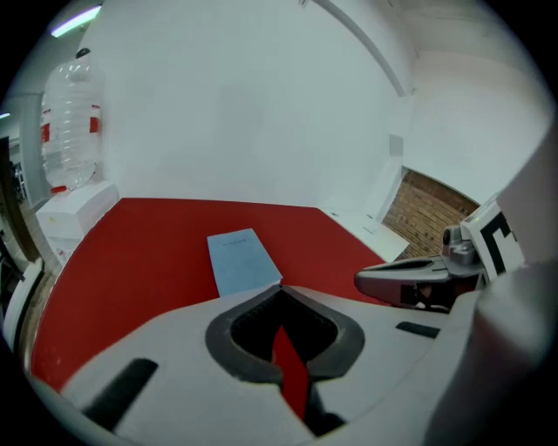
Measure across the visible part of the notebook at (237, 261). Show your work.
Actual size ≈ 16.5 cm
Endpoints: (211, 267), (269, 256)
Size in pixels = sqrt((269 - 211)^2 + (267 - 256)^2) = 59 px
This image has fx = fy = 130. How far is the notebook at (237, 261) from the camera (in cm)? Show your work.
Depth = focal length * actual size / size in pixels = 130 * 16.5 / 59 = 36.4 cm
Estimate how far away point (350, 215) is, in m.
1.057
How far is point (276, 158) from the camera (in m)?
0.655
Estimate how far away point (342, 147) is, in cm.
78.4
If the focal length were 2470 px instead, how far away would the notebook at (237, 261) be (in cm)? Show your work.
Depth = focal length * actual size / size in pixels = 2470 * 16.5 / 59 = 690.8 cm
